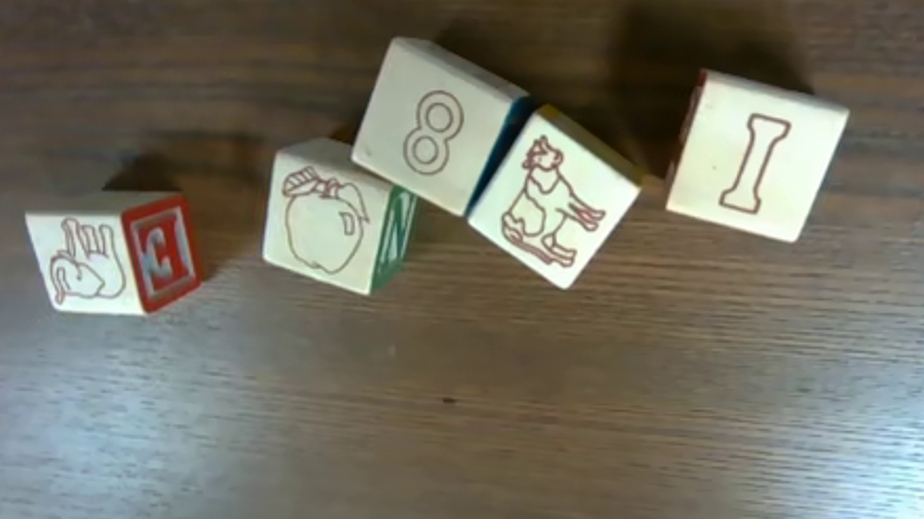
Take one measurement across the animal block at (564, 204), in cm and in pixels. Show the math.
Physical size ≈ 2.9 cm
Endpoints: (505, 162), (608, 235)
Apparent size = √((608 − 505)² + (235 − 162)²) = 126 px
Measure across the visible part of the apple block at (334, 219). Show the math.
Physical size ≈ 3.1 cm
Endpoints: (316, 278), (353, 164)
Apparent size = √((353 − 316)² + (278 − 164)²) = 120 px
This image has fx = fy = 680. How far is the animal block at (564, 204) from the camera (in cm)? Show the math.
Distance = focal length × physical size ÷ apparent size = 680 × 2.9 ÷ 126 = 15.7 cm
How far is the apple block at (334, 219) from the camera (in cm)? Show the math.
Distance = focal length × physical size ÷ apparent size = 680 × 3.1 ÷ 120 = 17.6 cm
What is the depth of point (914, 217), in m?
0.17
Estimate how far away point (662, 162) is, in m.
0.18
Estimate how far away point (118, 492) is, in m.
0.27
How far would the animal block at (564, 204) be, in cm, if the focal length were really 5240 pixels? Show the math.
Distance = focal length × physical size ÷ apparent size = 5240 × 2.9 ÷ 126 = 120.6 cm
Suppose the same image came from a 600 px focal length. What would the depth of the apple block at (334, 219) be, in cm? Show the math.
Distance = focal length × physical size ÷ apparent size = 600 × 3.1 ÷ 120 = 15.5 cm
